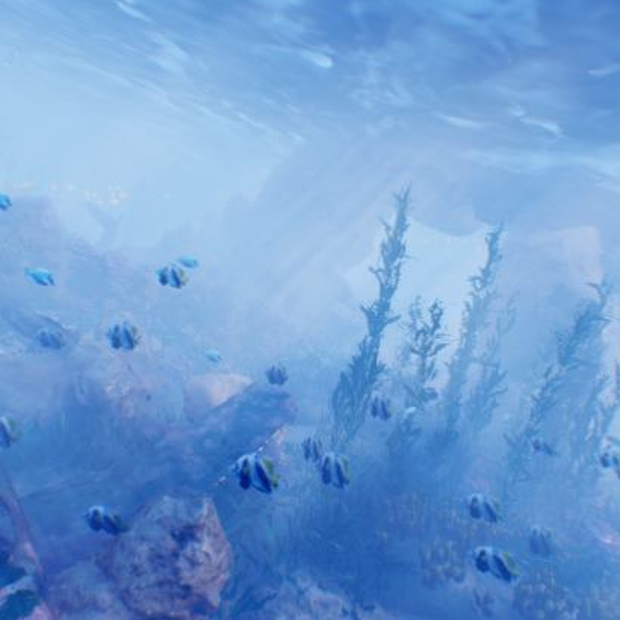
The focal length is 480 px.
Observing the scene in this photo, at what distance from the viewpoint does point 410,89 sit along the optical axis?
17873mm

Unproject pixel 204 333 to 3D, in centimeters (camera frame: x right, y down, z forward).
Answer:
(-474, 107, 2191)

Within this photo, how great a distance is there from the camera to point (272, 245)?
34998mm

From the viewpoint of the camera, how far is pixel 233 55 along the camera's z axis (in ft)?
65.9

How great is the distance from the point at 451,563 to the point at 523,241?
17094 millimetres

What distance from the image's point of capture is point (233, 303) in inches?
970

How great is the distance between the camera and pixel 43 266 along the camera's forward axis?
2020cm

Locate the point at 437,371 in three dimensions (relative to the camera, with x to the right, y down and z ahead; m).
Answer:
(9.95, 4.77, 37.53)

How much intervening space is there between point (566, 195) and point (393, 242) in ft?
46.6

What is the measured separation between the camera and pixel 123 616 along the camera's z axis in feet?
20.4

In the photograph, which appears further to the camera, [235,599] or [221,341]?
[221,341]

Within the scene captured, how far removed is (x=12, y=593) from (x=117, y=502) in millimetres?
3837

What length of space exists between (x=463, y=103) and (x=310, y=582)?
16.2m

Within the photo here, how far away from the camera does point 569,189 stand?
76.2 feet

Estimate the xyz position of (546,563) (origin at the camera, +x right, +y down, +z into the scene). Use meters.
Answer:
(5.29, 5.66, 10.76)

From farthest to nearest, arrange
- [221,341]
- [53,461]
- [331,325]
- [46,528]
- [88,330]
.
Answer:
1. [331,325]
2. [221,341]
3. [88,330]
4. [53,461]
5. [46,528]

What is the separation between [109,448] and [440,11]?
44.7 ft

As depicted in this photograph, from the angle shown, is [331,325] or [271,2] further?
[331,325]

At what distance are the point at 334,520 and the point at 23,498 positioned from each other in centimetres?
608

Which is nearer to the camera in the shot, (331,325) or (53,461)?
(53,461)

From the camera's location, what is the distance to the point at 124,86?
1323 inches

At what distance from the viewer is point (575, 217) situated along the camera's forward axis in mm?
23033

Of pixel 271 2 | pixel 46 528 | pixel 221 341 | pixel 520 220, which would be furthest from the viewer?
pixel 520 220
